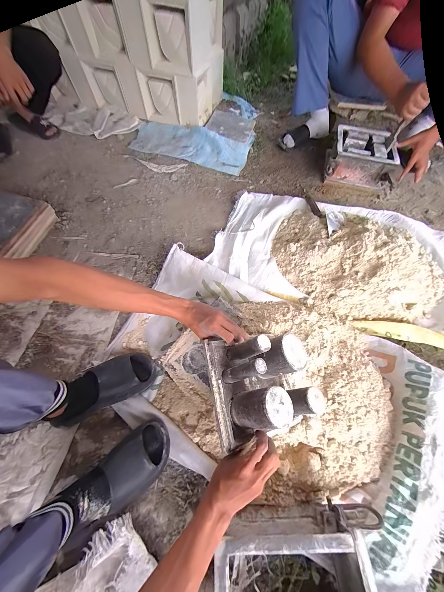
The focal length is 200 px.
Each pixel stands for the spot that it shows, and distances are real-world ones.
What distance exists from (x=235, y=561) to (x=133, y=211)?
3.310ft

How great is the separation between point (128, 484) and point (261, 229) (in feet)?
2.57

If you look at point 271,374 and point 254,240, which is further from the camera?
point 254,240

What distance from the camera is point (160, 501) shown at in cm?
42.2

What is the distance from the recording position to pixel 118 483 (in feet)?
1.30

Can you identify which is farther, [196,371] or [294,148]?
[294,148]

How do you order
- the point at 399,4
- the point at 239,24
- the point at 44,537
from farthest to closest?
1. the point at 239,24
2. the point at 399,4
3. the point at 44,537

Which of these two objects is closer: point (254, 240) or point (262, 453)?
point (262, 453)

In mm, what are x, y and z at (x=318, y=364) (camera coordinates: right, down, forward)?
(243, 174, 501)

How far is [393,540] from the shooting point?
0.36 meters

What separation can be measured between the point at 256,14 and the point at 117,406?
2536 millimetres

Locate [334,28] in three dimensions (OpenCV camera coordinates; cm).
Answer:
(42.3, -100.7, 75.0)

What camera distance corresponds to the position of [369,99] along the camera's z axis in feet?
3.10

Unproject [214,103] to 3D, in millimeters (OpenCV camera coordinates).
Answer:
(-41, -1121, 1158)

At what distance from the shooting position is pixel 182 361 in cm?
49.7

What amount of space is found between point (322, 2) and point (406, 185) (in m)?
0.75

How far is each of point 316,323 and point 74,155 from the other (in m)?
1.21

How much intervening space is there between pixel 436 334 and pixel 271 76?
190.2 centimetres

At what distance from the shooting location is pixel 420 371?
0.47m

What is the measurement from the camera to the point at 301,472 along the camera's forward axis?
16.29 inches

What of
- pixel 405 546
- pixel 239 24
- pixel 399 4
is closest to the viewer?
pixel 405 546

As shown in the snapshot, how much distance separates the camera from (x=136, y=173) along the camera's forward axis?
90.0 cm

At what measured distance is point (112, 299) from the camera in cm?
34.0
